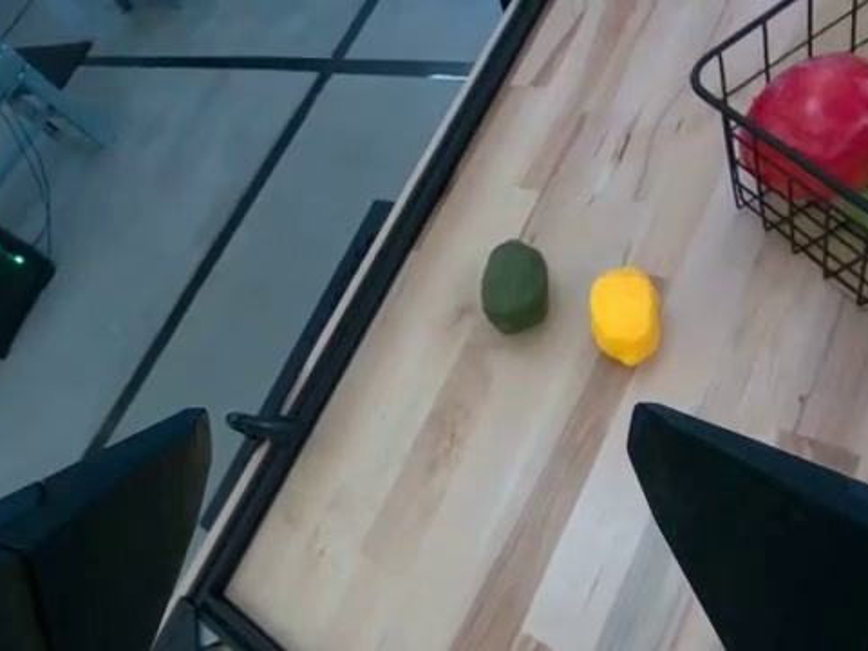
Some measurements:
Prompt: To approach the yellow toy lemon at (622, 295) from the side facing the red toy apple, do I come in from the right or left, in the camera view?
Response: right

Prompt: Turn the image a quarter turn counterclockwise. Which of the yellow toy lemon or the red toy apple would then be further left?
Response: the red toy apple

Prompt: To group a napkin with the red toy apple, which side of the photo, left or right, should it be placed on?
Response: right

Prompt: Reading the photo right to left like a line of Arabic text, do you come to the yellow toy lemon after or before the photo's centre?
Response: before

